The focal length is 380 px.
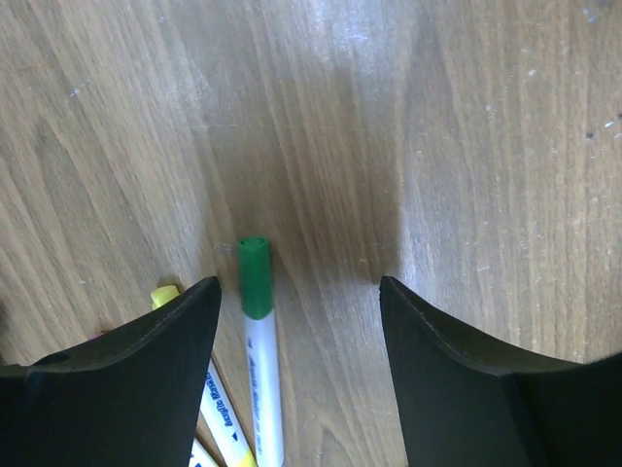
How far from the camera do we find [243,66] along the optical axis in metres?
0.127

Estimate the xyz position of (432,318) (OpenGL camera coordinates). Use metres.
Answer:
(0.031, -0.021, -0.099)

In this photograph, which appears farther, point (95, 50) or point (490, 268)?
point (490, 268)

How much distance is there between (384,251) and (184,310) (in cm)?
7.9

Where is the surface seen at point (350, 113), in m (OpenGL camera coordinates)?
(0.013, 0.042, -0.133)

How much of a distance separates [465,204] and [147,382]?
0.396ft

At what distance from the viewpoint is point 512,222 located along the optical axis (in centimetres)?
14.8

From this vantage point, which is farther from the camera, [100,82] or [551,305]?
[551,305]

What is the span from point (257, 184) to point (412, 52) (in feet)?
0.229

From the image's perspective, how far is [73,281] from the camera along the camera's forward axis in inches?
6.09

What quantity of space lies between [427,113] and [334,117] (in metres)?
0.032

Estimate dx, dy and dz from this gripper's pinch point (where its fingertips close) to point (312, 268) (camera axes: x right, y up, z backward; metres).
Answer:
(0.006, 0.007, -0.004)

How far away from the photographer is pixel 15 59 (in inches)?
4.95

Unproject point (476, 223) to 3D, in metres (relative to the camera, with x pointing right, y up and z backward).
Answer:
(0.063, 0.005, -0.148)

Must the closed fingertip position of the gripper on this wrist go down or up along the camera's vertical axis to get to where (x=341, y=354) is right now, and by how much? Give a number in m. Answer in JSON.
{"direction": "down", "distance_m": 0.033}

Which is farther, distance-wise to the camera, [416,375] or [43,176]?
[43,176]

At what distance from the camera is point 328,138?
0.445 ft

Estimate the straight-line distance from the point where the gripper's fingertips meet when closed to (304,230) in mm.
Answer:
22

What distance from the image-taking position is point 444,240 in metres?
0.150

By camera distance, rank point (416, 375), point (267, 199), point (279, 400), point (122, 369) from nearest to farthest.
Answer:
point (122, 369), point (416, 375), point (267, 199), point (279, 400)

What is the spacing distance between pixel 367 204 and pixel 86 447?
11.0 cm

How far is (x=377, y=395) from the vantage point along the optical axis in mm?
177

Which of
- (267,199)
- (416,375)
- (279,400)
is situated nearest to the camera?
(416,375)

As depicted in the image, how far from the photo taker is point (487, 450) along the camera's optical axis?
0.064 meters

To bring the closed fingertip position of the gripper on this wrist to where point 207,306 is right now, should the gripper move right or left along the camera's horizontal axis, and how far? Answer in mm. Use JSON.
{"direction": "left", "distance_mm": 31}

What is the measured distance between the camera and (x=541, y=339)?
0.167 metres
